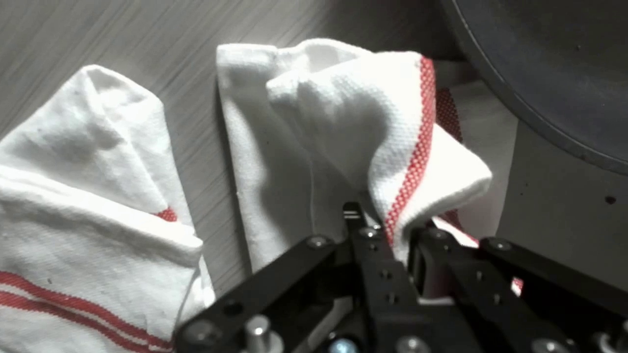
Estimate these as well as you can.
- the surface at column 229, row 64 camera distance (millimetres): 170
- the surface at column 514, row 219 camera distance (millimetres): 225
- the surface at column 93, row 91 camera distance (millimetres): 171
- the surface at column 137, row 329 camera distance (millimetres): 214
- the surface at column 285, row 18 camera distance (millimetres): 176
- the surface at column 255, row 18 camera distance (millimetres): 175
